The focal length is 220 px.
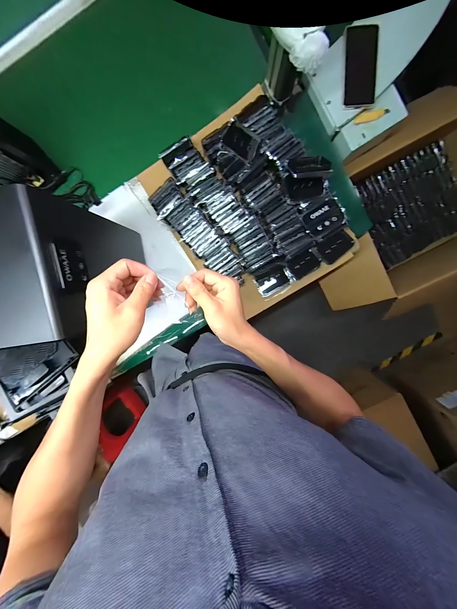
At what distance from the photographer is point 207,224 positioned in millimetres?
542

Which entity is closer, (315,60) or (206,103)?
(315,60)

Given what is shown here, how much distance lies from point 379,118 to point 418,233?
49.1cm

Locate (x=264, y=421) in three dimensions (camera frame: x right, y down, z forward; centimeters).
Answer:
(3.8, 12.3, 22.7)

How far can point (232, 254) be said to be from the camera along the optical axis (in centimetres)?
55.0

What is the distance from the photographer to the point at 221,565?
0.464 ft

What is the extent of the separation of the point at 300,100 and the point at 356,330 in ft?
3.65

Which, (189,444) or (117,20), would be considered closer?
(189,444)

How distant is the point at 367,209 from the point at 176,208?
0.77 metres

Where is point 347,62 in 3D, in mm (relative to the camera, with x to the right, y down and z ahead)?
(269, -548, 488)

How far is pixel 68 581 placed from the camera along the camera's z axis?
0.16 metres

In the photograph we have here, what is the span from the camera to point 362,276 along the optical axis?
679 millimetres

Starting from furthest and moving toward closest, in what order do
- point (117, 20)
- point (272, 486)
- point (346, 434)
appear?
point (117, 20)
point (346, 434)
point (272, 486)

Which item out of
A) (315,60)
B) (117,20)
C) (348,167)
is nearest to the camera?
(315,60)

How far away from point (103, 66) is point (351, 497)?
0.90 m

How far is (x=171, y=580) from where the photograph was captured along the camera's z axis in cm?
14.3

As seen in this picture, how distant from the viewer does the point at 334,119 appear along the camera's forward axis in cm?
52.8

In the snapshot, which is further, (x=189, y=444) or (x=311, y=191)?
(x=311, y=191)

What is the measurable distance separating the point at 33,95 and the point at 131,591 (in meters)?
0.94

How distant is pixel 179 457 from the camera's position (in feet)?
0.72

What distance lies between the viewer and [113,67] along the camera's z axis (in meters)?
0.52

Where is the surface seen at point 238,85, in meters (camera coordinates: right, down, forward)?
(0.027, -0.592, 0.583)

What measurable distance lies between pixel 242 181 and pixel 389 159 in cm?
68.1
